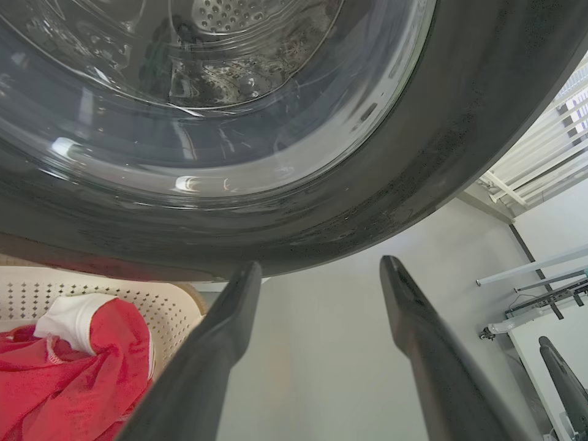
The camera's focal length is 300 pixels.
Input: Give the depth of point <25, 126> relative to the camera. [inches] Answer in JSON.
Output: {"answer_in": 8.3}
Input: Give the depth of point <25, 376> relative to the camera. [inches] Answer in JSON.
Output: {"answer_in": 11.3}
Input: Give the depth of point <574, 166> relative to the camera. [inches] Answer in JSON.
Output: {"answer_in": 68.9}
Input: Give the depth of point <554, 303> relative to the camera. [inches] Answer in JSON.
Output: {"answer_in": 42.7}
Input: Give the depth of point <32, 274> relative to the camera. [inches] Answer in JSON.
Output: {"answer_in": 13.4}
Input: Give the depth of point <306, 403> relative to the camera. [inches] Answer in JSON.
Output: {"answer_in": 21.9}
